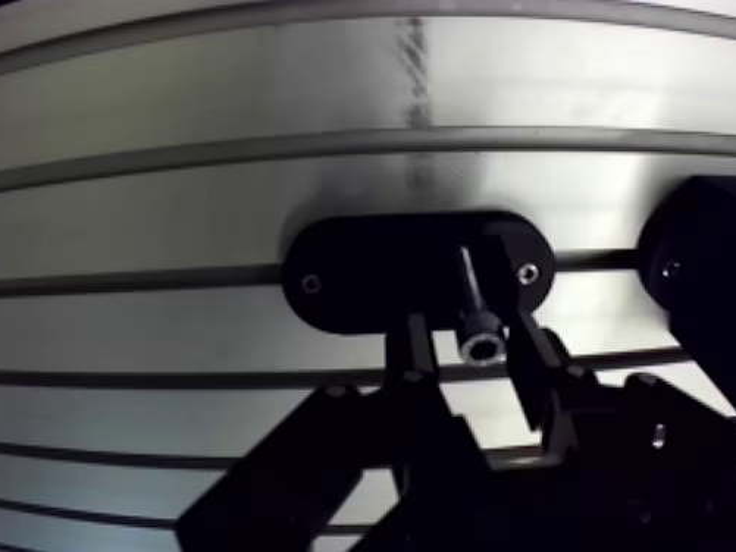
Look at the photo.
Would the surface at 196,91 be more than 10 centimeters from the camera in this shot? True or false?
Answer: true
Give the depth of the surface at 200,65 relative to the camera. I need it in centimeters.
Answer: 18.7
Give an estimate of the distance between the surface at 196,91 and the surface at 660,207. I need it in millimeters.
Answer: 188
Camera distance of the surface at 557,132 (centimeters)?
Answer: 20.4
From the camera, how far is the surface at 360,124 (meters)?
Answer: 0.196
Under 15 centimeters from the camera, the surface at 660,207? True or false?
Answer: false
